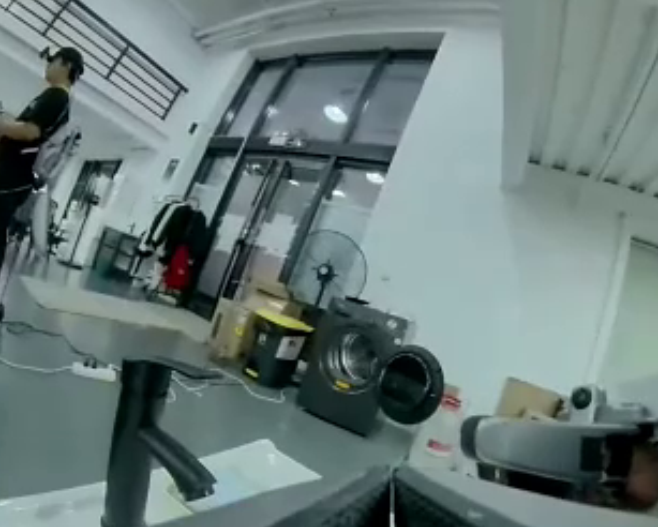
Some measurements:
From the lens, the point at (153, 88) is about 6.06m away.
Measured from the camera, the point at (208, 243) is 5.24m away.
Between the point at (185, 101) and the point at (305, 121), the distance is 3.14m.
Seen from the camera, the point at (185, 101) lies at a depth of 6.52m.
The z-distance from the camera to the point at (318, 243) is 3.99m.
